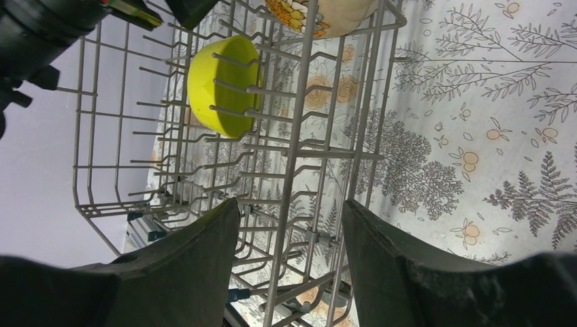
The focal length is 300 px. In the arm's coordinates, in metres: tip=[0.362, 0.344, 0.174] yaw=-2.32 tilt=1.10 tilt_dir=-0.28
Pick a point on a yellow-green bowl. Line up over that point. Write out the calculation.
Yellow-green bowl: pixel (209, 95)
Spot straight below the gripper: (410, 191)
Gap right in the picture ≈ -0.144 m
Gap up in the picture ≈ 0.094 m
Picture right, in the arm's axes = (cos(yaw), sin(yaw)) = (cos(-2.32), sin(-2.32)) = (-0.681, -0.732)
Picture up, in the arm's axes = (-sin(yaw), cos(yaw)) = (0.732, -0.681)
Move = gap right × picture right + gap up × picture up = -0.144 × (-0.681, -0.732) + 0.094 × (0.732, -0.681) = (0.167, 0.041) m
New position = tip + move = (0.362, 0.344) + (0.167, 0.041) = (0.529, 0.385) m
Length of the move = √(0.167² + 0.041²) = 0.172 m
Lined up already (within 0.02 m)? 0.172 ≥ 0.02, so no
